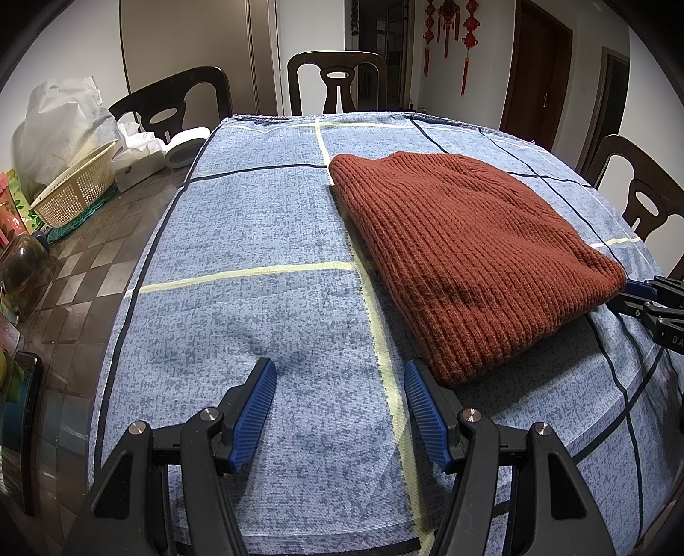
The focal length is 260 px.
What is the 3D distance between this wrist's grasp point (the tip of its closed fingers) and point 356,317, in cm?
2.5

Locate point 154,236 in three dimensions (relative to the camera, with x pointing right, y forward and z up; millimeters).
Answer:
(-161, 186, 49)

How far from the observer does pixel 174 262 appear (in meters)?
0.166

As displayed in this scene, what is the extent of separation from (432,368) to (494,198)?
139mm

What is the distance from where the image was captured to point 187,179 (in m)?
0.246

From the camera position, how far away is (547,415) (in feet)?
0.316

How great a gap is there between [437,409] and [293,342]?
0.077 metres

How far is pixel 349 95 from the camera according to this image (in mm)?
850

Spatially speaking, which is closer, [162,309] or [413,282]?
[413,282]

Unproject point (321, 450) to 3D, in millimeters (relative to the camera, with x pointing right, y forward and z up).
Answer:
(-7, 96, -65)

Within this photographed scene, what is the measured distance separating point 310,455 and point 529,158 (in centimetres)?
55.1

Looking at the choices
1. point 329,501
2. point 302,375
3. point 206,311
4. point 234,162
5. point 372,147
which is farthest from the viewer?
point 372,147

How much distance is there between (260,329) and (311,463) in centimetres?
7.2

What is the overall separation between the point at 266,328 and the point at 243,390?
4.7cm

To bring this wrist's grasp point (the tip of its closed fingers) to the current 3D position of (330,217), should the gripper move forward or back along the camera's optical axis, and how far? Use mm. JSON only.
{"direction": "forward", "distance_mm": 65}

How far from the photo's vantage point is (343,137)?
32.2 centimetres

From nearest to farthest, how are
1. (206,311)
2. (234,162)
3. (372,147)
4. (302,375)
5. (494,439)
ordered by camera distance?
(494,439) → (302,375) → (206,311) → (234,162) → (372,147)

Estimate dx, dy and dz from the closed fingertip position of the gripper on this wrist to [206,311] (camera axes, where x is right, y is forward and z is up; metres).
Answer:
(-0.076, 0.009, 0.024)

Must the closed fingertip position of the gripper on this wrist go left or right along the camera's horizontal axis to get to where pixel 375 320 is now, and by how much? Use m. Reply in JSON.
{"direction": "right", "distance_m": 0.020}

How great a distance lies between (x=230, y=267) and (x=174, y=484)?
13.2 centimetres

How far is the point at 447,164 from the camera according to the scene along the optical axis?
209mm

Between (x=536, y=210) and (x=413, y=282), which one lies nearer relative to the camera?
(x=413, y=282)

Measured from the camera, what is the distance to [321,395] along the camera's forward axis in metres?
0.112

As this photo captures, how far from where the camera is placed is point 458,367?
9.7 centimetres

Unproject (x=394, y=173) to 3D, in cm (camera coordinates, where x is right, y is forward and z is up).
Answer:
(4.5, 19.0, 9.4)

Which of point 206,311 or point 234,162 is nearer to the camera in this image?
point 206,311

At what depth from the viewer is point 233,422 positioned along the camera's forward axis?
72 mm
